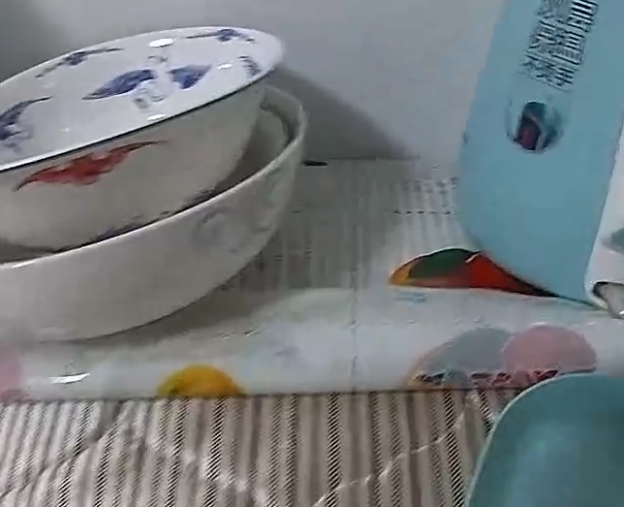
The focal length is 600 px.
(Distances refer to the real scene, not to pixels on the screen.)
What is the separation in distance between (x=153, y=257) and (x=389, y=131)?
221mm

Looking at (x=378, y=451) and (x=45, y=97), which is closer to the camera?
(x=378, y=451)

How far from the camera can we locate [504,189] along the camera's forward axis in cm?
26.8

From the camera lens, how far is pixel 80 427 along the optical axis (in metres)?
0.239

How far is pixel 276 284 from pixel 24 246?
126 millimetres

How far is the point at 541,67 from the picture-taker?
0.765 ft

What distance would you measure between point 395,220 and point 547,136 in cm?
11.6

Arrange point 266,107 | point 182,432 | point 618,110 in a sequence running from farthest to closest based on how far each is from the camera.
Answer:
point 266,107 > point 182,432 > point 618,110

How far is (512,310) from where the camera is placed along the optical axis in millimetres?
245

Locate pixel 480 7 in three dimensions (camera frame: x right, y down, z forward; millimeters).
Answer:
(92, -156, 334)

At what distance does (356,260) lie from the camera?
0.311 m

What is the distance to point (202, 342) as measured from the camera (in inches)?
9.53

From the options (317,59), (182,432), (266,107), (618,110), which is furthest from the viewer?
(317,59)

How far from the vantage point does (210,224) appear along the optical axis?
219mm

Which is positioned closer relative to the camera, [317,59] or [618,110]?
[618,110]

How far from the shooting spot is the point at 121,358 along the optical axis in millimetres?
242

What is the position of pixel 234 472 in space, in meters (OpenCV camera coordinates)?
(-0.032, 0.082, 0.218)

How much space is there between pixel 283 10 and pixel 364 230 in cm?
14.6

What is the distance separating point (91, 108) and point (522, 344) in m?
0.274

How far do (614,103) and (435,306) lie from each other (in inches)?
4.53

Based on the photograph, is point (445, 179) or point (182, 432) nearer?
point (182, 432)

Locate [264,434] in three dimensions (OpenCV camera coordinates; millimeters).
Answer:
(-20, 71, 230)

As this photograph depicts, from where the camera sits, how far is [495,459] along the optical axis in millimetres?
191
